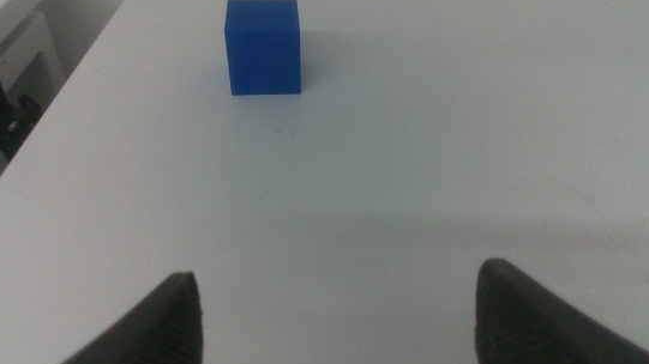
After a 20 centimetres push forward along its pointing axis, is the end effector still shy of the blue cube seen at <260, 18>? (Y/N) Y.
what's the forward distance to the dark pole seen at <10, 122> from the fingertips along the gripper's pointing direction 34.3 centimetres.
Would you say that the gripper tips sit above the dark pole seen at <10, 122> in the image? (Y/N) N.
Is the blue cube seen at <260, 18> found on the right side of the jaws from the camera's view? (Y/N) N.
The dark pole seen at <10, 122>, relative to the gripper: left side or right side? Left.
